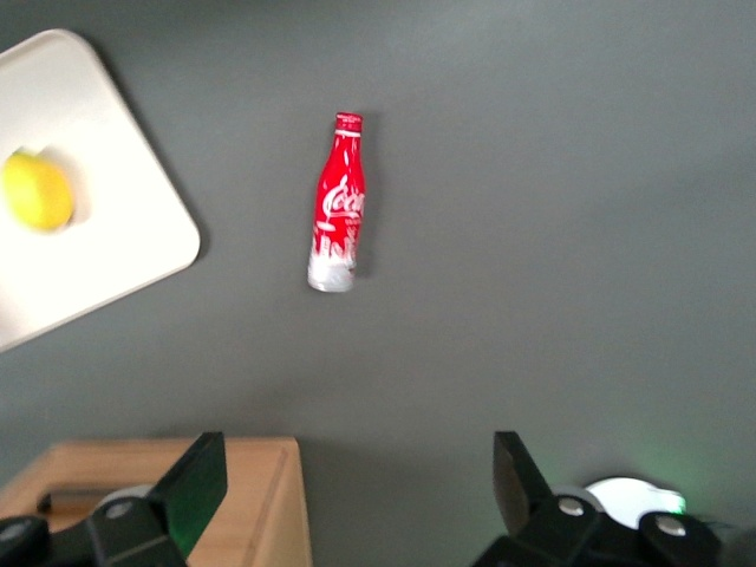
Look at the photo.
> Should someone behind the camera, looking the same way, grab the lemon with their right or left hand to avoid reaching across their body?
left
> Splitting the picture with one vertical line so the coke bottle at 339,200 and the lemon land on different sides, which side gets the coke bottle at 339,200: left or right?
right
